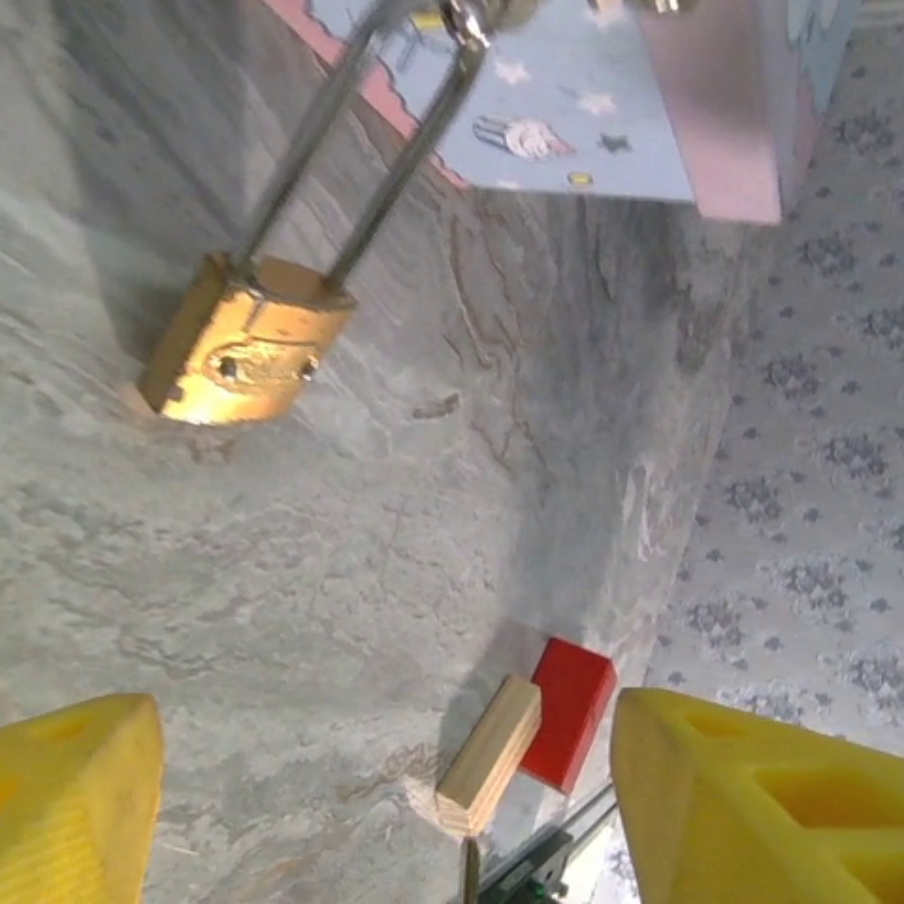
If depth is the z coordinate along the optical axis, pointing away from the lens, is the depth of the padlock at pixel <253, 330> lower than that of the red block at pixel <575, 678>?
yes

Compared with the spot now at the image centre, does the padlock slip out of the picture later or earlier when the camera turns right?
earlier

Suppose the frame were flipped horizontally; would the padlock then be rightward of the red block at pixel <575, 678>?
yes

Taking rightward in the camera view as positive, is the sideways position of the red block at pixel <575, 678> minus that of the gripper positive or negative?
positive

